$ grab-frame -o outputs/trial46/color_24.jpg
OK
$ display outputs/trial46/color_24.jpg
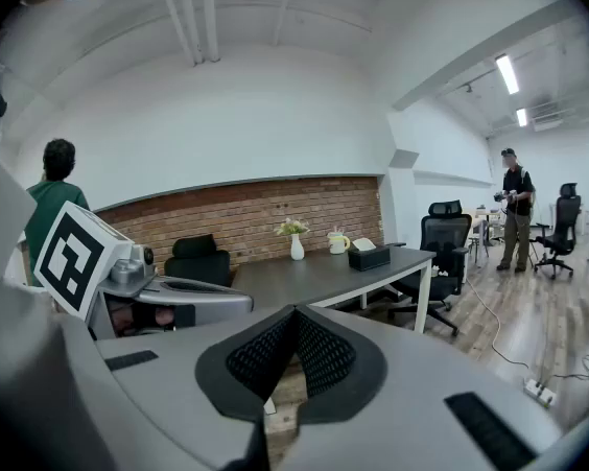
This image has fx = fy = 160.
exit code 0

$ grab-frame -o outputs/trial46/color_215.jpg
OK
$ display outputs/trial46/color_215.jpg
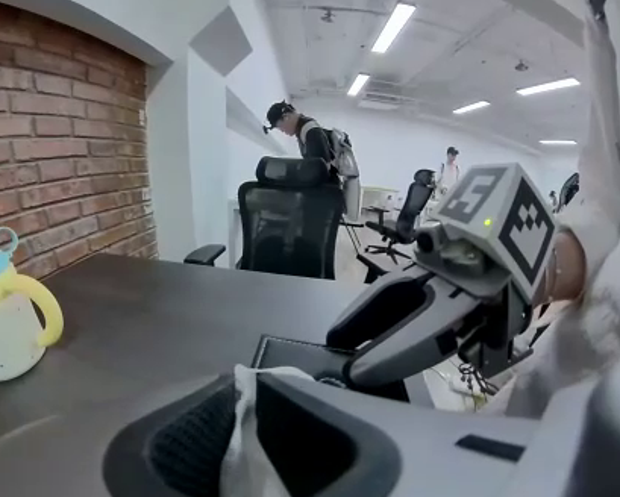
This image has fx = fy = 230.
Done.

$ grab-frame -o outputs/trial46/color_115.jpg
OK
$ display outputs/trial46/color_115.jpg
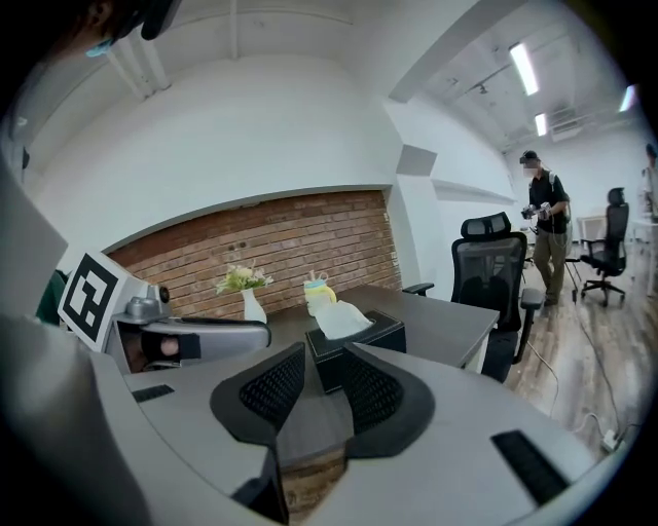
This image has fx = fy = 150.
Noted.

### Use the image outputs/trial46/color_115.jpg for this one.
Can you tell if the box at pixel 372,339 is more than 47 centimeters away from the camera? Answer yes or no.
No

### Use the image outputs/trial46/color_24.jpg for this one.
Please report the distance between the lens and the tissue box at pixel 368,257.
The tissue box at pixel 368,257 sits about 76.7 centimeters away.

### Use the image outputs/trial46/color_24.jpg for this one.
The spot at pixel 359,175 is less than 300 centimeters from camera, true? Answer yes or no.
Yes

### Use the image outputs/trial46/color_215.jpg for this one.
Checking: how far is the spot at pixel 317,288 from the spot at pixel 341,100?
I'd say 540.3 centimeters.

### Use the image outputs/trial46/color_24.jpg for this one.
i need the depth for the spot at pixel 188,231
It's about 116.5 centimeters away.

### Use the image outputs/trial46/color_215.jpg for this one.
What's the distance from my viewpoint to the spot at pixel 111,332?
Approximately 24.8 centimeters.

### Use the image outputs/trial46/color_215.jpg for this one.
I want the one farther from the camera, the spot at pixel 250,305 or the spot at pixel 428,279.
Farther: the spot at pixel 250,305

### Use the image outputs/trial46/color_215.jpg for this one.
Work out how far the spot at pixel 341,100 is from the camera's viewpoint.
The depth is 472.5 centimeters.

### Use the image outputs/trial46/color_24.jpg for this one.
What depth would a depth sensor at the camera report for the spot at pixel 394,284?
Its depth is about 115.9 centimeters.

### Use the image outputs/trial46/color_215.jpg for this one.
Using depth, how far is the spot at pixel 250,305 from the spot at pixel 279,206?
My estimate is 78.6 centimeters.

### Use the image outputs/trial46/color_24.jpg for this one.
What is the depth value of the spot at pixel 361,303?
Close to 158.6 centimeters.

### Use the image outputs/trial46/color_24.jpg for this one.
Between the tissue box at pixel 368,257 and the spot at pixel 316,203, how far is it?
Around 80.0 centimeters, point to point.

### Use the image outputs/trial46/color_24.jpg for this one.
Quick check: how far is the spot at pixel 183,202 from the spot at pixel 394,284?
It comes to 188.5 centimeters.

